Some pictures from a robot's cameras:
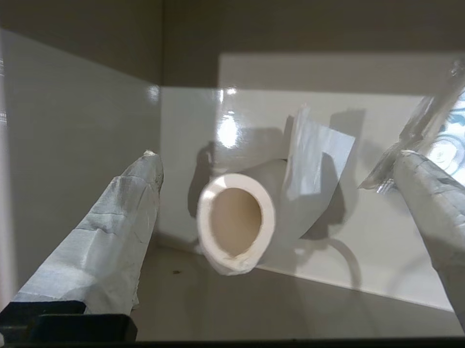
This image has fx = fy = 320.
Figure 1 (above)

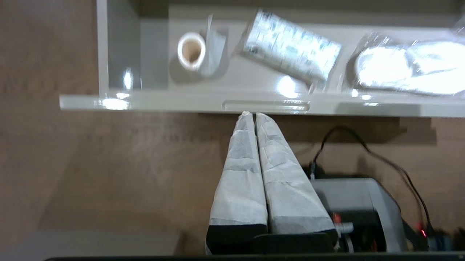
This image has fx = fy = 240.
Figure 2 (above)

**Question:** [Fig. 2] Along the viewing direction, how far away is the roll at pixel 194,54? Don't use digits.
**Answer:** Eighteen inches

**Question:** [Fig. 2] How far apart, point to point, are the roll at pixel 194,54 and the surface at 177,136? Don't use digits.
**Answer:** Twenty-one inches

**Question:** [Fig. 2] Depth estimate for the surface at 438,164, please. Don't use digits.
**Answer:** Thirty-nine inches

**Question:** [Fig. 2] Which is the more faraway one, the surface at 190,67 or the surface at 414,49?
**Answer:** The surface at 414,49

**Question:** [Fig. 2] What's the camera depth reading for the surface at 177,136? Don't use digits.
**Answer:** Thirty-seven inches

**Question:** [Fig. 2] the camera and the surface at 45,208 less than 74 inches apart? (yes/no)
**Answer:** Yes

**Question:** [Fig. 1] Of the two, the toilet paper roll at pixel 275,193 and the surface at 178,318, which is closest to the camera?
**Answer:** The toilet paper roll at pixel 275,193

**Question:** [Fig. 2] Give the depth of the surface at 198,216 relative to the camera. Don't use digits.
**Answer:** Thirty-eight inches

